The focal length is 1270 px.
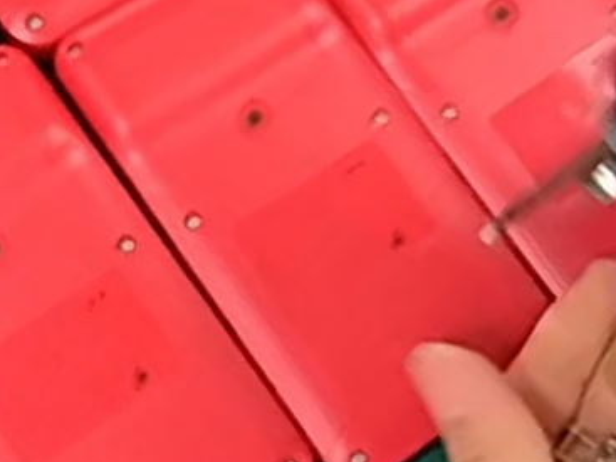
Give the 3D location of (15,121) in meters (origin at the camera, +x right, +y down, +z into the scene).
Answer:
(-0.064, -0.024, 0.282)

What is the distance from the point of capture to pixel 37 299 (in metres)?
0.272

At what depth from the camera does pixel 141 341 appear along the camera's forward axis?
271mm

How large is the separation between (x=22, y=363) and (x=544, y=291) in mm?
115

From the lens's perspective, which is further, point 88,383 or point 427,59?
point 427,59

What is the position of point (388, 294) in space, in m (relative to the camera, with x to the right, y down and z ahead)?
(0.018, 0.014, 0.279)

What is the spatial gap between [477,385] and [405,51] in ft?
0.284

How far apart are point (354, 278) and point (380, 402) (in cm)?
2.8

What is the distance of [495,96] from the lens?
0.962 feet

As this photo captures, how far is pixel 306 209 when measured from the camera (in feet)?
0.929

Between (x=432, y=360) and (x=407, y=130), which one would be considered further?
(x=407, y=130)

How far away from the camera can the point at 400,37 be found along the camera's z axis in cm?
29.6

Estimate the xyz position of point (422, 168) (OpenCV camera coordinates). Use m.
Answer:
(0.026, -0.014, 0.289)

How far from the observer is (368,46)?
29.5 centimetres

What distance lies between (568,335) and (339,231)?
5.6 centimetres

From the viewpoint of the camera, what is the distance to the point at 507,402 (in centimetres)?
24.5

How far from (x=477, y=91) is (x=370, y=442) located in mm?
85

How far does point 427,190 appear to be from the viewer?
287mm

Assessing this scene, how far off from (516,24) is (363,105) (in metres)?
0.041

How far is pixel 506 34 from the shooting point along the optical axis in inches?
11.71

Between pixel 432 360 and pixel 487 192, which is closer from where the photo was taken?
pixel 432 360
